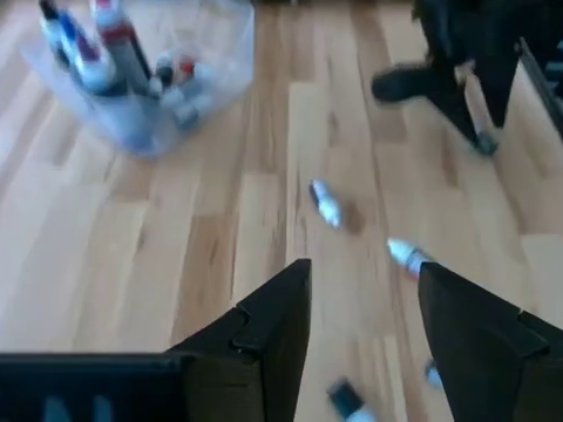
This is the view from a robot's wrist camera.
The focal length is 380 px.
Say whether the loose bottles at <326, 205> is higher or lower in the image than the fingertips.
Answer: Higher.
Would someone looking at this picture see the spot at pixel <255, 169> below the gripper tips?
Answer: No.
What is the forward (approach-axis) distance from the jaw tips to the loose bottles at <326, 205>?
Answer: About 9.6 inches.
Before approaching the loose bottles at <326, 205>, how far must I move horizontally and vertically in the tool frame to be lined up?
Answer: Left 0.9 inches, then down 2.4 inches.
